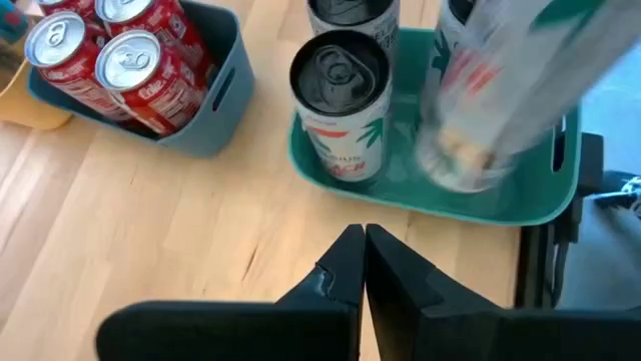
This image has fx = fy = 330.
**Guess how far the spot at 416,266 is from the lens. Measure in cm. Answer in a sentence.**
The spot at 416,266 sits about 7.4 cm away.

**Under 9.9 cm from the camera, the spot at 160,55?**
no

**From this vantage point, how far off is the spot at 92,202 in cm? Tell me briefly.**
Roughly 36.3 cm from the viewpoint.

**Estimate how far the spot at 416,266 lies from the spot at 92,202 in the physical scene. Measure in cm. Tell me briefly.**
Straight line: 40.4 cm.

